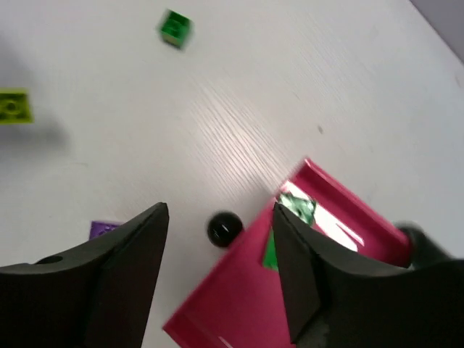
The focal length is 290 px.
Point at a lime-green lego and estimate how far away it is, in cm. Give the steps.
Location: (15, 110)
Edges: (16, 89), (16, 123)
Size in pixels = 123 - 89 = 34 px
True size ≈ 3.3 cm
Distance from the camera = focal length * true size / size in pixels = 290 * 3.3 / 34 = 28.1 cm
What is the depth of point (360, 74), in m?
0.385
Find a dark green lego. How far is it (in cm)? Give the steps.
Location: (175, 30)
Edges: (168, 43), (181, 15)
Size in pixels = sqrt((181 - 168)^2 + (43 - 15)^2) = 31 px
True size ≈ 3.8 cm
Distance from the camera = focal length * true size / size in pixels = 290 * 3.8 / 31 = 35.5 cm
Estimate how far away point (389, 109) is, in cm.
38.3
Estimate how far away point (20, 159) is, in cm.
36.4
